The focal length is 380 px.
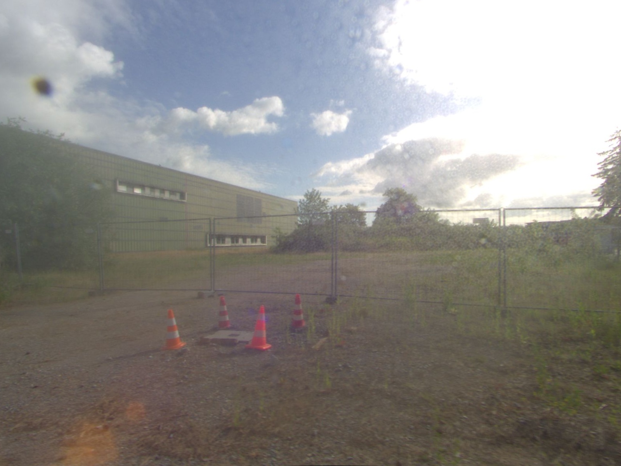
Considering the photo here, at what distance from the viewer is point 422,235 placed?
6003cm

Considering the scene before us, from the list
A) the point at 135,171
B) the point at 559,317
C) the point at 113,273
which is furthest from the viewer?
the point at 135,171

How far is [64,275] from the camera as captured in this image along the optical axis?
1416 cm

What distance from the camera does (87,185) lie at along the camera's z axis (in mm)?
22015

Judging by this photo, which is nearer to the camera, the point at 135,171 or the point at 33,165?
the point at 33,165

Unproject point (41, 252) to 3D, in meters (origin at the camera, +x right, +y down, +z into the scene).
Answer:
(-12.02, 0.86, 17.73)

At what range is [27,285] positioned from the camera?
1250cm

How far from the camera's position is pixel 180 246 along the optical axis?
49.4 metres

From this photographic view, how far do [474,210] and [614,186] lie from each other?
3325 inches

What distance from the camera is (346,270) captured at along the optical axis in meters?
18.2

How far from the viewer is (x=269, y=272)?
17.3 meters

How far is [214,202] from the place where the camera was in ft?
185

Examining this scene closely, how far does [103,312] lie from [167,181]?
42021mm

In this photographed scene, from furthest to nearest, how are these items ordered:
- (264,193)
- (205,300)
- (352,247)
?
(264,193) > (352,247) > (205,300)

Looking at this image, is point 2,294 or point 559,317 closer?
point 559,317

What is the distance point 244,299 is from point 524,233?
6810 cm

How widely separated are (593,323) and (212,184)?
177ft

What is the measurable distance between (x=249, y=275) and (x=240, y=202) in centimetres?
4885

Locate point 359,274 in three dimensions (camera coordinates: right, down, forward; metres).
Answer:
(2.10, 1.68, 15.87)

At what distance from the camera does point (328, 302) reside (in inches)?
324

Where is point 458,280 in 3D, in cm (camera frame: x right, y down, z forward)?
(488, 149, 1222)

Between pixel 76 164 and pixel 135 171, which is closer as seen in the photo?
pixel 76 164

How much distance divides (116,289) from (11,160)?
34.3 feet
